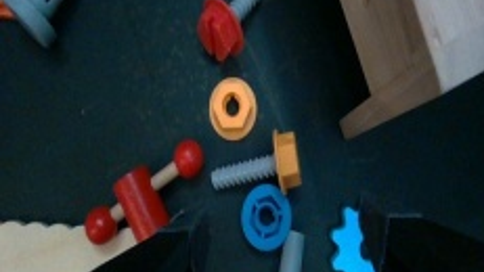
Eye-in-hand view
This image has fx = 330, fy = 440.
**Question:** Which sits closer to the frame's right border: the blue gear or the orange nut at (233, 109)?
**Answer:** the blue gear

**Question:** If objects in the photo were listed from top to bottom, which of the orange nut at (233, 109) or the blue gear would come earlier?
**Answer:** the orange nut

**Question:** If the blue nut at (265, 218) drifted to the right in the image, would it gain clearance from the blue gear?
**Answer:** no

